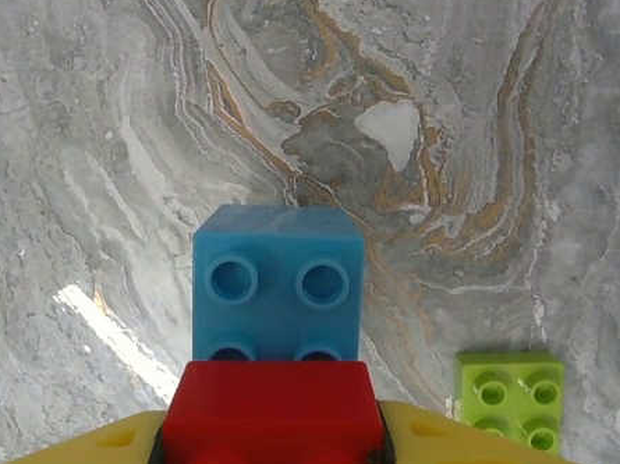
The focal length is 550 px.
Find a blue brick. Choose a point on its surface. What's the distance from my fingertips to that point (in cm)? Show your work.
Where the fingertips would meet: at (271, 433), depth ≈ 9.3 cm
Blue brick: at (277, 269), depth ≈ 9.7 cm
Forward = object depth - fingertip depth = 9.7 - 9.3 = 0.4 cm
Right of the fingertips ≈ 0.1 cm
Down from the fingertips ≈ -2.8 cm
Total distance = √(forward² + right² + down²) = √(0.4² + 0.1² + (-2.8)²) = 2.8 cm
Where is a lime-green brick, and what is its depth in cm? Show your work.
Pixel: (509, 393)
Edges: (456, 398), (562, 404)
Span in pixels = √((562 - 456)² + (404 - 398)²) = 106 px
True span ≈ 3.1 cm
Distance from the camera = focal length × true span / span in pixels = 550 × 3.1 / 106 = 16.1 cm
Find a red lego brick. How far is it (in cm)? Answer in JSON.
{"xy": [273, 443], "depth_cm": 7.6}
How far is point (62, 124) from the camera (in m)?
0.174
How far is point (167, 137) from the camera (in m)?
0.173
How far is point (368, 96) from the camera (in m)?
0.168
